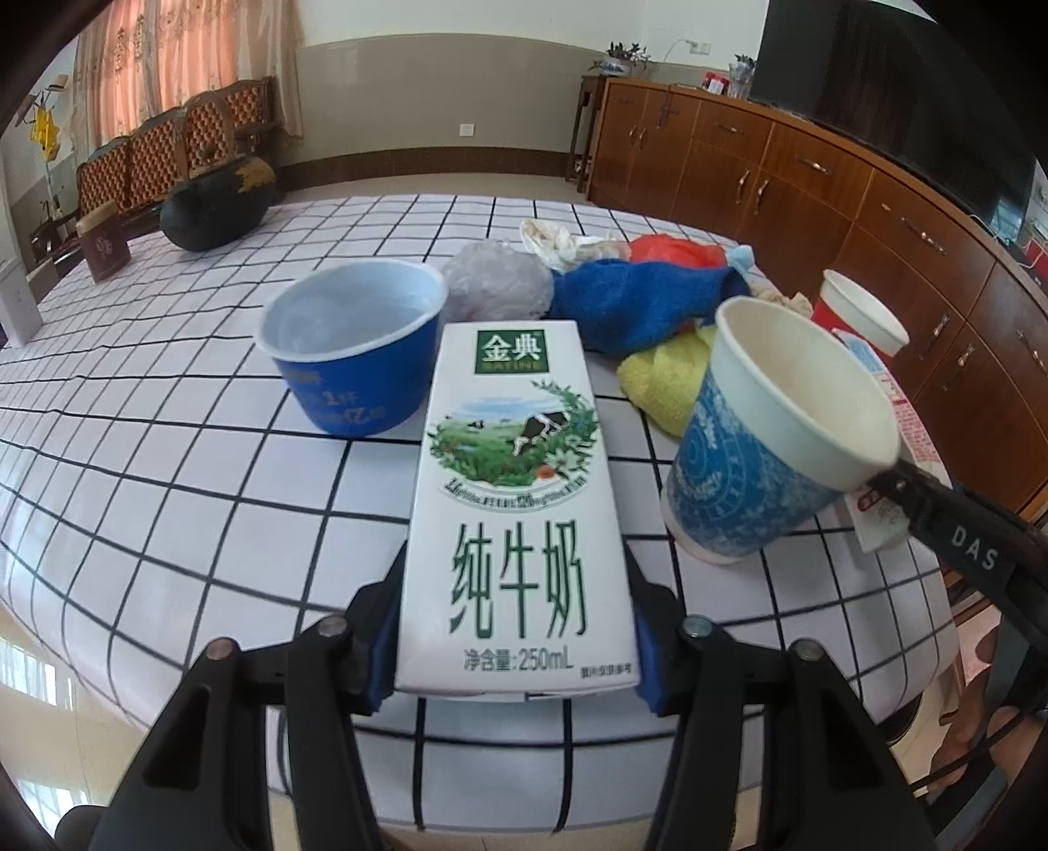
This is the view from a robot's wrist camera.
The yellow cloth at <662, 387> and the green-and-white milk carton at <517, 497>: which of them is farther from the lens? The yellow cloth.
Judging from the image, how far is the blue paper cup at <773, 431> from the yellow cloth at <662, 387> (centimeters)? About 8.7 cm.
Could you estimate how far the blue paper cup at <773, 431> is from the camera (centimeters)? About 8.9 cm.
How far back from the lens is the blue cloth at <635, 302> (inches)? About 6.8 in.
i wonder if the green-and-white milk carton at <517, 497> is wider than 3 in No.
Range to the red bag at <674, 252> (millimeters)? About 220 mm.
